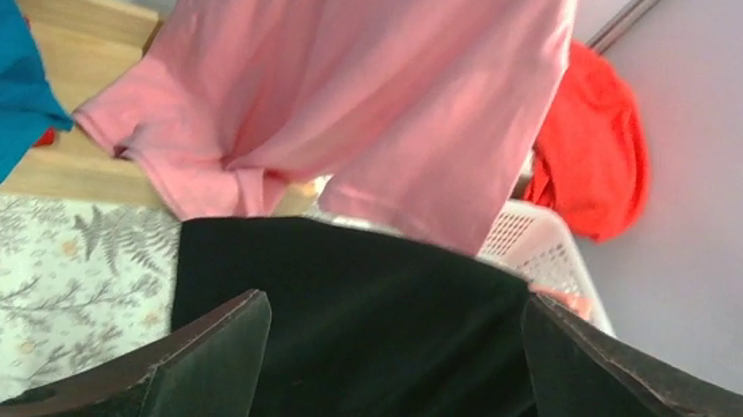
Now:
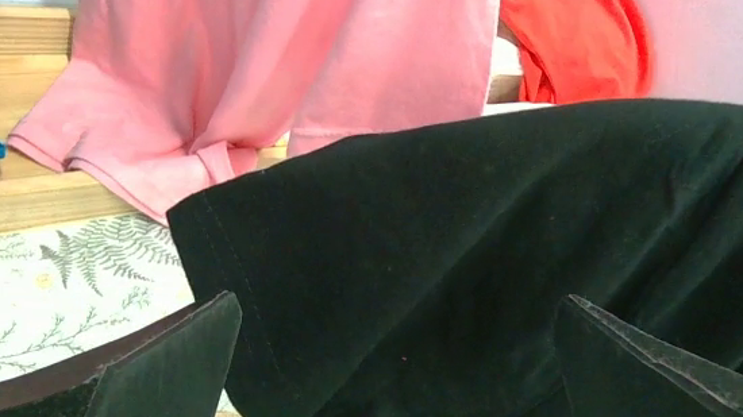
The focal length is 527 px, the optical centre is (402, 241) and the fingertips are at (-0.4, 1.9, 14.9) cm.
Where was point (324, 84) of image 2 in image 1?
[370, 159]
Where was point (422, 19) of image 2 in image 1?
[466, 139]
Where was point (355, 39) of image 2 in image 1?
[407, 135]
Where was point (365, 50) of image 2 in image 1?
[412, 146]
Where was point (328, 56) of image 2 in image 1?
[380, 139]
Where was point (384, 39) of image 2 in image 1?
[430, 143]
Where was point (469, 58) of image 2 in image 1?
[495, 180]
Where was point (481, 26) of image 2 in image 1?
[512, 160]
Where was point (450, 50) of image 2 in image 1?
[482, 169]
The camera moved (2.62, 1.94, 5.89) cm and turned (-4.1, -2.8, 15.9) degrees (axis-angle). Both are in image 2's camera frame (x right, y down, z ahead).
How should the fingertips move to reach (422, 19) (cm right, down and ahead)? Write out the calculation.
Same point in image 1: (466, 139)
Lens distortion: small
Without the rotation = (466, 139) rotated by (4.1, 2.8, -15.9) degrees = (457, 81)
Disparity in y = 81 - 19 = 62 px
Pixels from centre = 81 - 241 = -160 px
Depth = (focal length * move down - pixels from centre * move ahead) / disparity = (527 * 1.94 - (-160) * 5.89) / 62 = (1022.38 - (-942.4)) / 62 = 1964.78 / 62 = 31.7 cm
Right of the camera = (x - centre x) * depth / focal length = (422 - 402) * 31.7 / 527 = 1.2 cm
Down from the camera = (y - centre y) * depth / focal length = (19 - 241) * 31.7 / 527 = -13.4 cm
From the fingertips = (right, down, depth) - fingertips = (1.2, -13.4, 31.7) - (-0.4, 1.9, 14.9) = (1.6, -15.3, 16.8) cm
Between the fingers? no
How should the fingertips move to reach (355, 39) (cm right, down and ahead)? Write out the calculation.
Same point in image 1: (407, 135)
Lens distortion: small
Without the rotation = (407, 135) rotated by (4.1, 2.8, -15.9) degrees = (398, 95)
Disparity in y = 95 - 39 = 56 px
Pixels from centre = 95 - 241 = -146 px
Depth = (focal length * move down - pixels from centre * move ahead) / disparity = (527 * 1.94 - (-146) * 5.89) / 56 = (1022.38 - (-859.94)) / 56 = 1882.32 / 56 = 33.6 cm
Right of the camera = (x - centre x) * depth / focal length = (355 - 402) * 33.6 / 527 = -3.0 cm
Down from the camera = (y - centre y) * depth / focal length = (39 - 241) * 33.6 / 527 = -12.9 cm
From the fingertips = (right, down, depth) - fingertips = (-3.0, -12.9, 33.6) - (-0.4, 1.9, 14.9) = (-2.6, -14.8, 18.7) cm
Between the fingers? no
